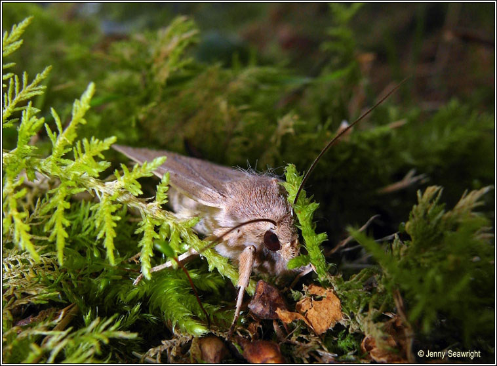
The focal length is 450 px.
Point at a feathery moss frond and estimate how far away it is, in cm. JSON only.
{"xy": [306, 224], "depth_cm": 4.0}
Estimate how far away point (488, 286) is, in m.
0.036
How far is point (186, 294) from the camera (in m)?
0.042
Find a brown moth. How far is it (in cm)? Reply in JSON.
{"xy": [236, 210], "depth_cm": 4.4}
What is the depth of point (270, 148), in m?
0.061
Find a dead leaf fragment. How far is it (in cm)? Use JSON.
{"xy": [316, 310], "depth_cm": 3.9}
